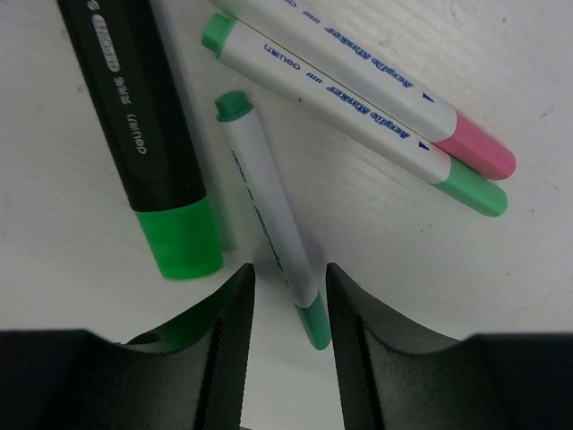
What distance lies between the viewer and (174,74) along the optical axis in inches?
4.46

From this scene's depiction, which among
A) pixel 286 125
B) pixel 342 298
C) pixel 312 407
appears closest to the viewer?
pixel 342 298

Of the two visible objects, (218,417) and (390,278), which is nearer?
(218,417)

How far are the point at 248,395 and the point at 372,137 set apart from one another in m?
0.163

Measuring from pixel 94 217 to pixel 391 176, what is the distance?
0.118 m

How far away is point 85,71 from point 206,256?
0.237 feet

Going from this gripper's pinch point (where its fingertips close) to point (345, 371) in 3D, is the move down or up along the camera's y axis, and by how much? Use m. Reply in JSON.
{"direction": "down", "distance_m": 0.023}

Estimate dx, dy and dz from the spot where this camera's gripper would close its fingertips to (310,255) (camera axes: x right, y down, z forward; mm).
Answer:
(9, -3, 4)

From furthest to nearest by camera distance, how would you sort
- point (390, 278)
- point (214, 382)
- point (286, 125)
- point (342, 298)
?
point (390, 278) → point (286, 125) → point (342, 298) → point (214, 382)

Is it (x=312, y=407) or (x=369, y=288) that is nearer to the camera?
(x=369, y=288)

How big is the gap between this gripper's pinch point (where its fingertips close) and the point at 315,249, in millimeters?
12

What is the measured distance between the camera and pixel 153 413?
0.051 m

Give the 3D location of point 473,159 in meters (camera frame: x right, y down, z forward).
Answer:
(0.064, -0.022, 0.125)

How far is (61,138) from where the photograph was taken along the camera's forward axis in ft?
0.403

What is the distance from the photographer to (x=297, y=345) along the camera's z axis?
182 millimetres

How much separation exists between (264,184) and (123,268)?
7.7cm

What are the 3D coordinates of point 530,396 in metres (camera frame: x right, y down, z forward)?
(0.021, 0.015, 0.030)

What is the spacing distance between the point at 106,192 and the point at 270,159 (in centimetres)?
6.5

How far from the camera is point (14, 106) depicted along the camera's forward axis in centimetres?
11.7

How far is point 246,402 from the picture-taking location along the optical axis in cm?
20.6

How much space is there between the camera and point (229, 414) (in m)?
0.091

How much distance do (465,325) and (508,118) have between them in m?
0.107

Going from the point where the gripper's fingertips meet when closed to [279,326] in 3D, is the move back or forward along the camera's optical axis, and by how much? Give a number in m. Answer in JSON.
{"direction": "forward", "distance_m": 0.025}

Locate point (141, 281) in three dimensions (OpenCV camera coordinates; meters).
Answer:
(-0.068, 0.027, 0.157)

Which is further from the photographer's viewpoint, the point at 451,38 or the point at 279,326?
the point at 279,326

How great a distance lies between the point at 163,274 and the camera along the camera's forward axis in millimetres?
140

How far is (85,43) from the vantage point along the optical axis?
9.8 centimetres
